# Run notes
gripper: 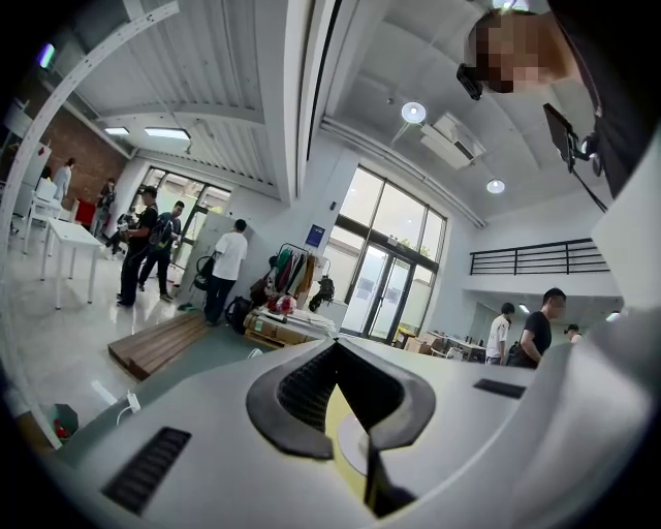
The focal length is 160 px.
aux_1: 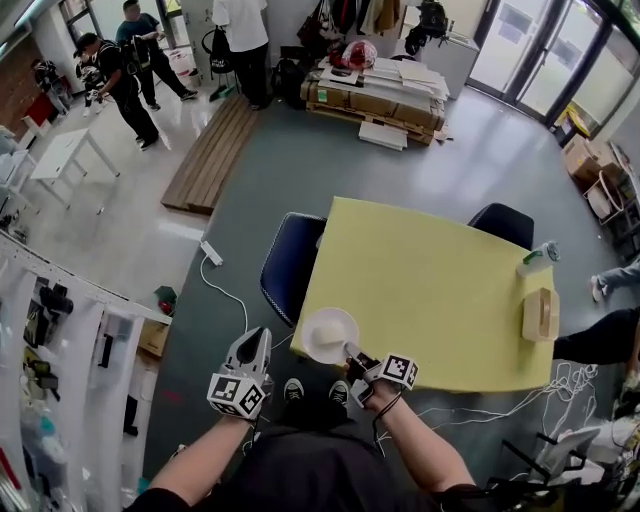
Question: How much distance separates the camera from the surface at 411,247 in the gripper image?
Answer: It's about 4.23m away.

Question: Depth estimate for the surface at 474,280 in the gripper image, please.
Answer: Somewhere near 3.98m.

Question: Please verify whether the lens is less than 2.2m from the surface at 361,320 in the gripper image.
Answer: No

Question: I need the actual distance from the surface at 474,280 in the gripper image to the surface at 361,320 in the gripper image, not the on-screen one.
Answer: Approximately 3.89m.

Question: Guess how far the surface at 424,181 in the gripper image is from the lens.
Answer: About 3.78m.

